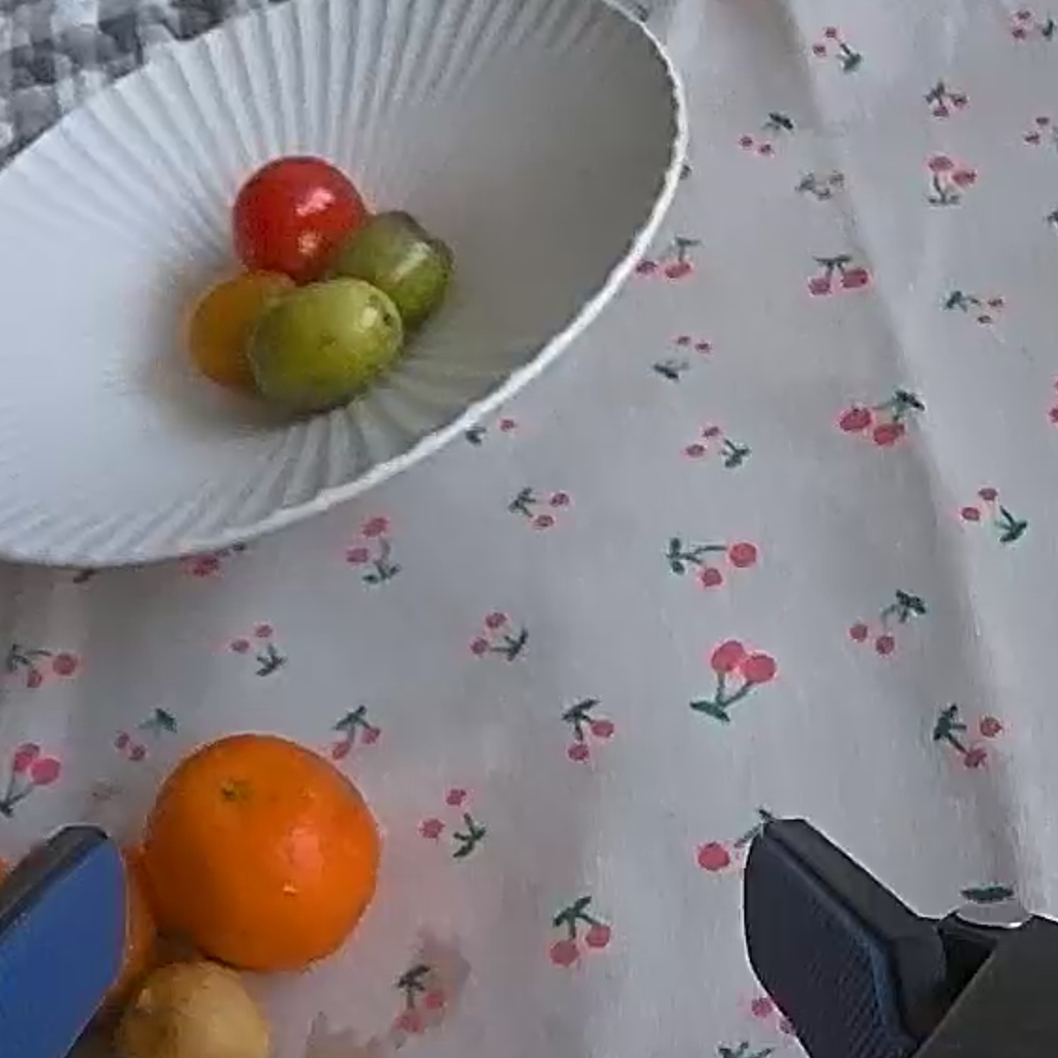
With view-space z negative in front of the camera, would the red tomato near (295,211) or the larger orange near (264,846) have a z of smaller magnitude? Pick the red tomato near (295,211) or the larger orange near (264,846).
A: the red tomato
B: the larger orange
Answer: B
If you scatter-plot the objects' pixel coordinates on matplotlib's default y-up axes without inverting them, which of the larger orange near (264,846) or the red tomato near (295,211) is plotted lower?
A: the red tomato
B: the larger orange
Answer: A
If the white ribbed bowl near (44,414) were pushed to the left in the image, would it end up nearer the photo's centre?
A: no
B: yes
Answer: A
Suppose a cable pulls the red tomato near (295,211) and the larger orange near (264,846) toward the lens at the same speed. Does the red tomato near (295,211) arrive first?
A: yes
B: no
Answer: B
